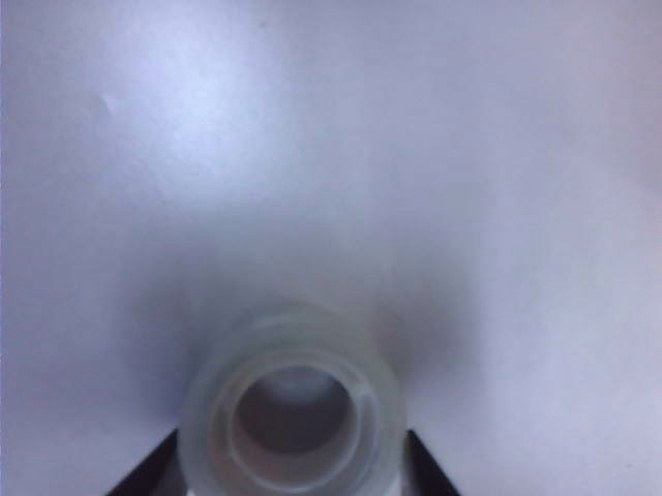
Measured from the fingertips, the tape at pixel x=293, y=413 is 13 mm away.
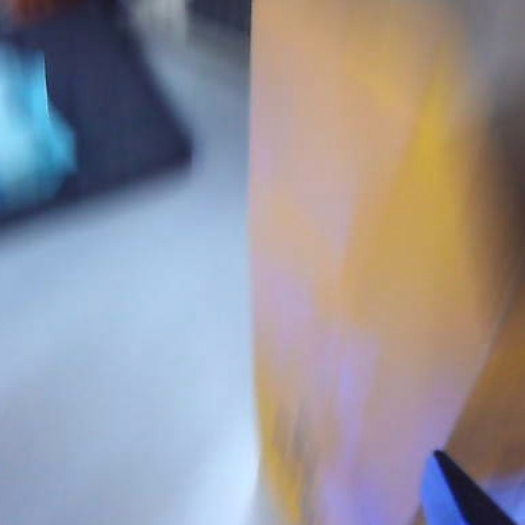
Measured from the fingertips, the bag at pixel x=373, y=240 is 59 mm away.
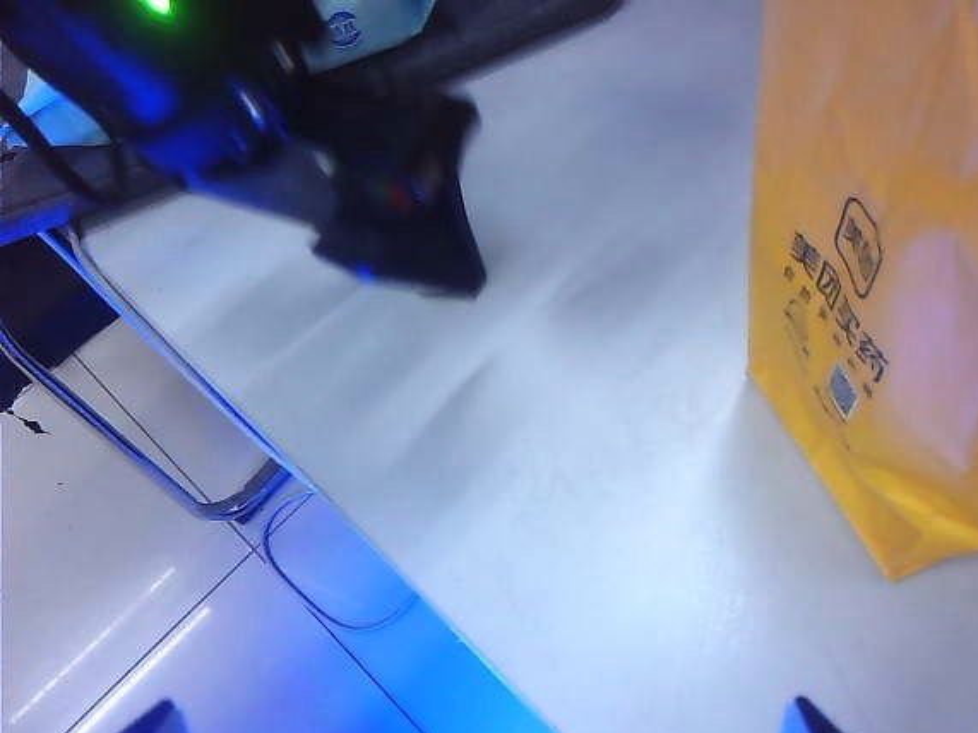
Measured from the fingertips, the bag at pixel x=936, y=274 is 120 mm away.
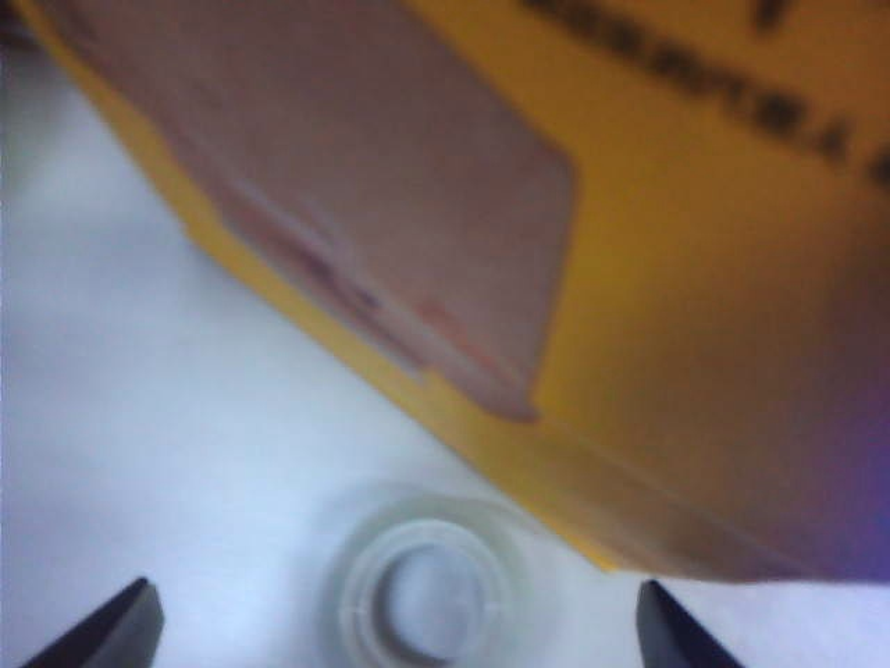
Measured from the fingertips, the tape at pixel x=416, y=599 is 62 mm away.
